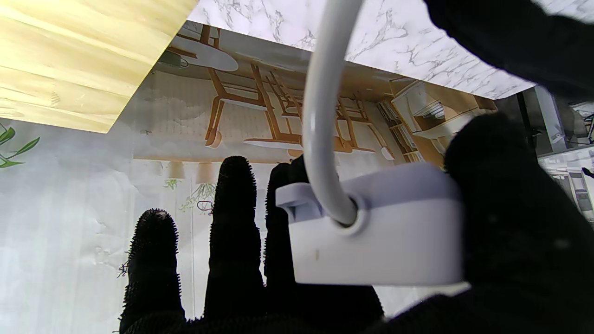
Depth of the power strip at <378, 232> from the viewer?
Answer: 2.5 inches
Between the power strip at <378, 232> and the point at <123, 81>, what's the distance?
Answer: 9.2 inches
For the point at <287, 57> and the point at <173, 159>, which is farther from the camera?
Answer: the point at <287, 57>
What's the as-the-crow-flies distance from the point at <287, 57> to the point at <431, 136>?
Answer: 26.9 inches
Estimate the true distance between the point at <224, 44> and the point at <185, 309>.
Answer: 29.6 inches
